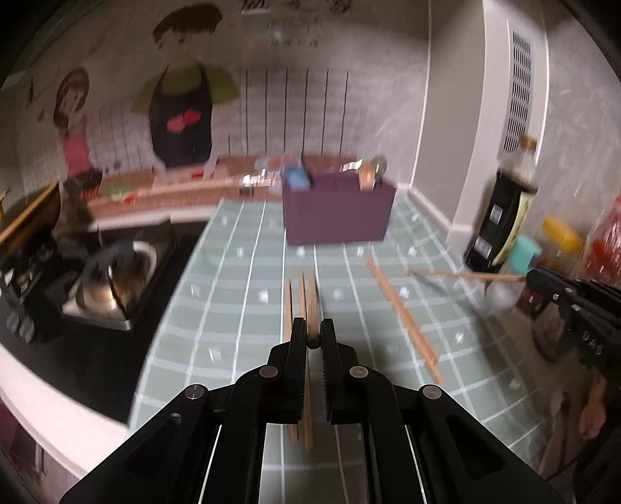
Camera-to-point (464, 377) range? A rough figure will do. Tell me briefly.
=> Depth: 21 cm.
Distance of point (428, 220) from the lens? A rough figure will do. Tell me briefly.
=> Maybe 44 cm.
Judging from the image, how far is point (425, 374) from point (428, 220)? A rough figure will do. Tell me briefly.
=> Just about 32 cm.
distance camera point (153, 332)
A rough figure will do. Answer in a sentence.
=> The camera is 24 cm from point (153, 332).
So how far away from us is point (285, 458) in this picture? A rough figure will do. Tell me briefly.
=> Approximately 15 cm.
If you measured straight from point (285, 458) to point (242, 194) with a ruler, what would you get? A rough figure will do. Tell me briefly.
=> 50 cm
